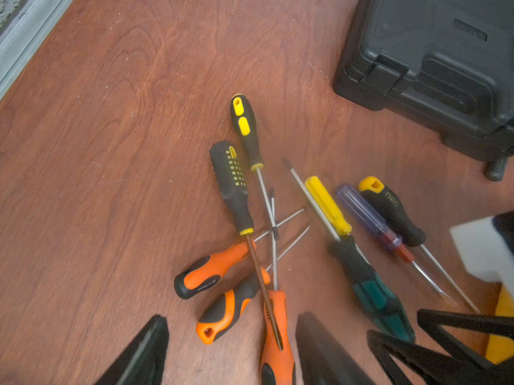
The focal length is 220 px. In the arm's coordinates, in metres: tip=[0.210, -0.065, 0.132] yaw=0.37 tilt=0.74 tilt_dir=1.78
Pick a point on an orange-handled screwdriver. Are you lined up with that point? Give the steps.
Orange-handled screwdriver: pixel (203, 274)
Spot straight below the gripper: (216, 285)
Error right in the picture ≈ -0.014 m
Error up in the picture ≈ 0.012 m
Picture right, in the arm's axes = (cos(yaw), sin(yaw)) = (cos(0.37), sin(0.37)) = (0.932, 0.362)
Picture up, in the arm's axes = (-sin(yaw), cos(yaw)) = (-0.362, 0.932)
Move = error right × picture right + error up × picture up = -0.014 × (0.932, 0.362) + 0.012 × (-0.362, 0.932) = (-0.017, 0.006) m
New position = tip + move = (0.210, -0.065) + (-0.017, 0.006) = (0.193, -0.059) m
Length of the move = √((-0.017)² + 0.006²) = 0.018 m
Lined up (within 0.02 m)? 0.018 < 0.02, so yes
